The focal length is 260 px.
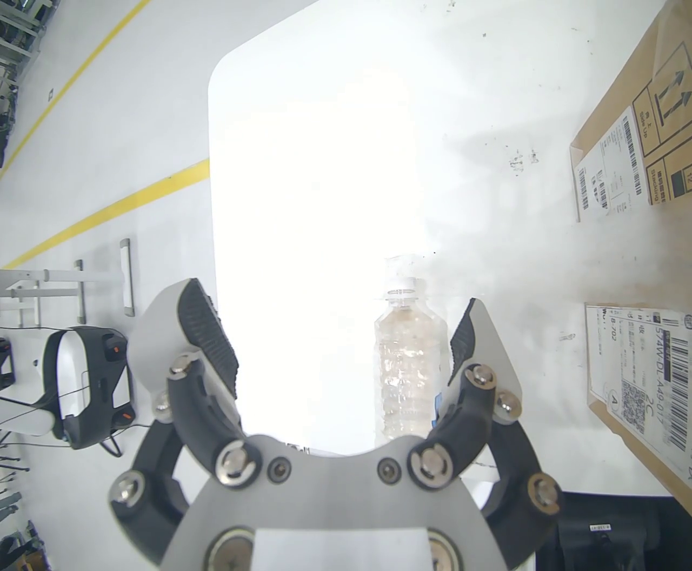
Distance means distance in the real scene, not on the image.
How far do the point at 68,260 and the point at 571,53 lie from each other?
290.1cm

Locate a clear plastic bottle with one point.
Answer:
(409, 367)

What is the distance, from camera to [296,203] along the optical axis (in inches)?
13.19

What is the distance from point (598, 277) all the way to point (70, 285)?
2821mm

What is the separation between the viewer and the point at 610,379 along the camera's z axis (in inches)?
6.63

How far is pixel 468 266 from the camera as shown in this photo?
0.254 meters

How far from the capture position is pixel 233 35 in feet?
3.841

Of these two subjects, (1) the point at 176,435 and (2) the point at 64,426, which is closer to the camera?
(1) the point at 176,435

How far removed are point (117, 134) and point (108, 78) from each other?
0.523 meters

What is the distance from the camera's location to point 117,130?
1.608 meters

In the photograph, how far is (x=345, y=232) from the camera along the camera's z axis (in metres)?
0.308

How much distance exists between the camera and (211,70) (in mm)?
1231

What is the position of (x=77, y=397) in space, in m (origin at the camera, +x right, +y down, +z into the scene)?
(-1.380, 0.585, 1.273)

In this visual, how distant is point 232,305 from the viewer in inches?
15.17

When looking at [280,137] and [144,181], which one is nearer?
[280,137]

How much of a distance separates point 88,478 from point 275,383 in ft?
9.167

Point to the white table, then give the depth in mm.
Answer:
[325,161], 316 mm

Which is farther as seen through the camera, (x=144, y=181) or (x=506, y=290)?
(x=144, y=181)

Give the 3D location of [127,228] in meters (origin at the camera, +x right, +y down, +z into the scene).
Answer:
(-1.295, -0.364, 1.543)
